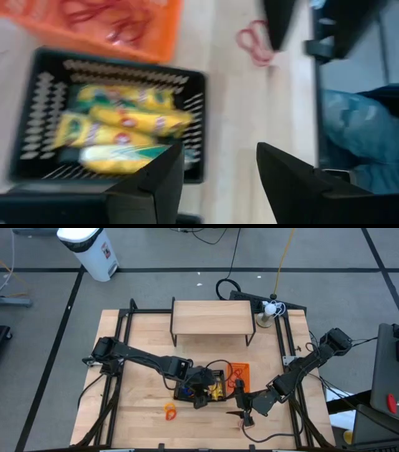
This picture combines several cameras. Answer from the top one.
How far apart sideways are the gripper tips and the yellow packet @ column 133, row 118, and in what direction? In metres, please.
Looks like 0.073 m to the left.

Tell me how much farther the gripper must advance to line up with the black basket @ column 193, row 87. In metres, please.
It's 0.126 m.

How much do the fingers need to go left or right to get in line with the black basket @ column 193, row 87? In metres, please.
Should be 0.019 m to the left.

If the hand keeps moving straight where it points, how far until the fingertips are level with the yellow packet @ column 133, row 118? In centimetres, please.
Approx. 8.0 cm.

